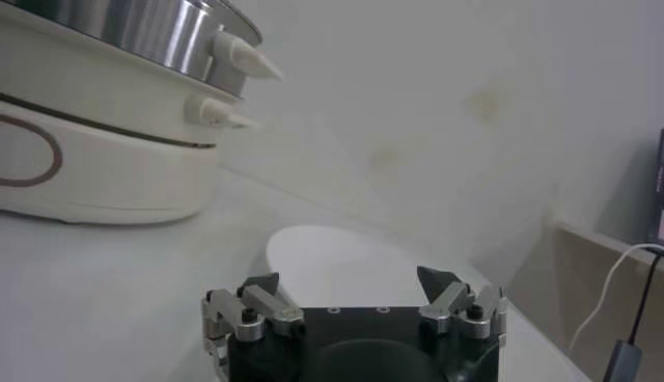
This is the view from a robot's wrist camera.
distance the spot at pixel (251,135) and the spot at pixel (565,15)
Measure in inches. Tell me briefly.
About 26.5 inches apart.
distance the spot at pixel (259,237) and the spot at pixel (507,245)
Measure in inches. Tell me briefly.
About 22.7 inches apart.
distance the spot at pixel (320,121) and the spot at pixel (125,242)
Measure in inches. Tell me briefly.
About 18.8 inches apart.
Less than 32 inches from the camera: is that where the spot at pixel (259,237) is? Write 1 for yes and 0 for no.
1
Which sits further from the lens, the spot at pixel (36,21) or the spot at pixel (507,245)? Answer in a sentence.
The spot at pixel (507,245) is the farther one.
